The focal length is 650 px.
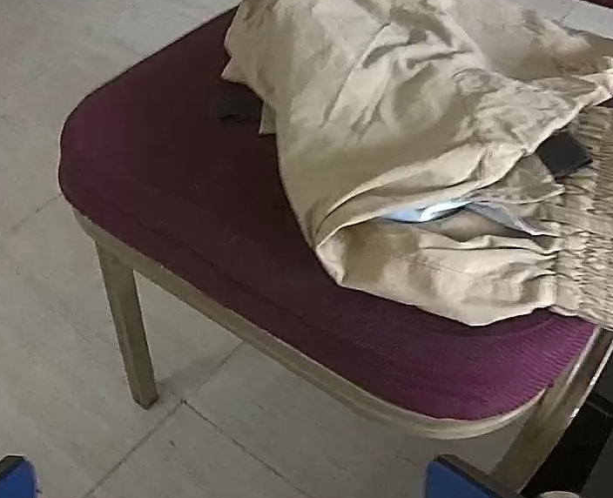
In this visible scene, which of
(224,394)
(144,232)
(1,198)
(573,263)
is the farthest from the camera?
(1,198)

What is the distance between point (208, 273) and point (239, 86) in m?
0.16

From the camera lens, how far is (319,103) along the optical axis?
1.313ft

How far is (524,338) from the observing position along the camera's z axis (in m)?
0.32

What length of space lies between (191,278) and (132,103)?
15.3 centimetres

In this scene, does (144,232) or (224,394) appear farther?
(224,394)

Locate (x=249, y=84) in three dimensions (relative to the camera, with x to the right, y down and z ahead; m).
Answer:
(-0.041, -0.125, 0.479)

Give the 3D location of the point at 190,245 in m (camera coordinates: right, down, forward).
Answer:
(-0.078, -0.003, 0.432)

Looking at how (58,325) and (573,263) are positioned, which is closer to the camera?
(573,263)

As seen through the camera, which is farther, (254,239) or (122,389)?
(122,389)

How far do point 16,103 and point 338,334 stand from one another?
46.27 inches

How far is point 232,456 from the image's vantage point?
759mm

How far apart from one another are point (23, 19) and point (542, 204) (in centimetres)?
160.1

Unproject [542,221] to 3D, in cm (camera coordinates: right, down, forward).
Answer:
(13.3, -1.7, 35.2)

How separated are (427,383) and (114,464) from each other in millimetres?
551

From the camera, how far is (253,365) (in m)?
0.84

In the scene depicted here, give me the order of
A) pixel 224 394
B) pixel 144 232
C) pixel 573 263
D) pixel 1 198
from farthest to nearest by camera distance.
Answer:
pixel 1 198 > pixel 224 394 > pixel 144 232 > pixel 573 263

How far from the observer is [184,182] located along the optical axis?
0.43m

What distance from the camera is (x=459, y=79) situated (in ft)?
1.29

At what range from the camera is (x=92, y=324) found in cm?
89.4

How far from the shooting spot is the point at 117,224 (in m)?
0.48

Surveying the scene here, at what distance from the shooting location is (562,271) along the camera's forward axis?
1.079ft

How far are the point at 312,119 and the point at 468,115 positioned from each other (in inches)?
3.75
